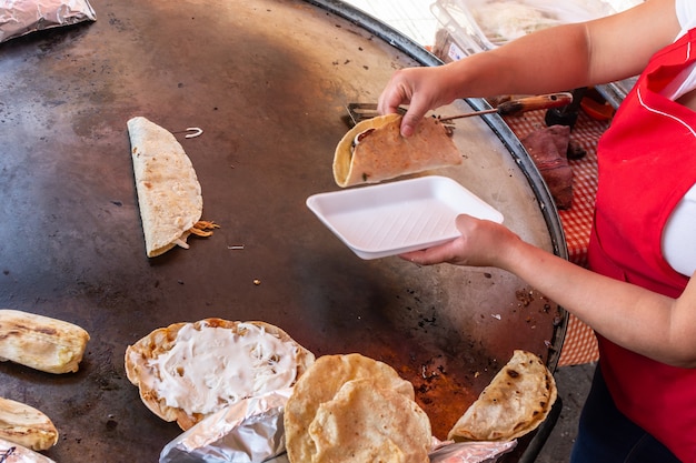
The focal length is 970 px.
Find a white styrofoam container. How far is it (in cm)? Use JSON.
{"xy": [398, 215], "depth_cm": 113.2}
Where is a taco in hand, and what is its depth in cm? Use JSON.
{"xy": [391, 150], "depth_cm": 117.4}
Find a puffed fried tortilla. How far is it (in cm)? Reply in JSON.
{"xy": [211, 365], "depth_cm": 98.9}
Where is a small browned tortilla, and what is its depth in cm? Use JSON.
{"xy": [165, 189], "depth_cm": 114.4}
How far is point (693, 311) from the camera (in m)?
0.911
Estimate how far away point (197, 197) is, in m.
1.150
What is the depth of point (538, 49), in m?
1.201
